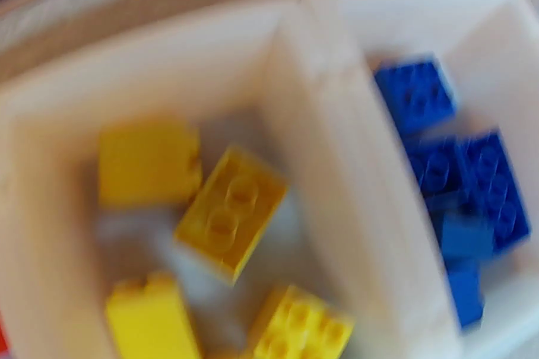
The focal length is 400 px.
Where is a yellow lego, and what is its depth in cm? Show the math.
Position in the image: (230, 215)
Opposite edges: (203, 257), (263, 163)
Size in pixels = √((263 - 203)² + (257 - 163)²) = 112 px
Real size ≈ 4.7 cm
Depth = focal length × real size / size in pixels = 400 × 4.7 / 112 = 16.8 cm
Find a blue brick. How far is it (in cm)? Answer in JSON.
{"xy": [414, 90], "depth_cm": 16.9}
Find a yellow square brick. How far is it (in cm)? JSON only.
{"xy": [148, 315], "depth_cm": 14.8}
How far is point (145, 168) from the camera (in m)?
0.156
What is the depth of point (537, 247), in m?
0.188
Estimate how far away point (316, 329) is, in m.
0.150
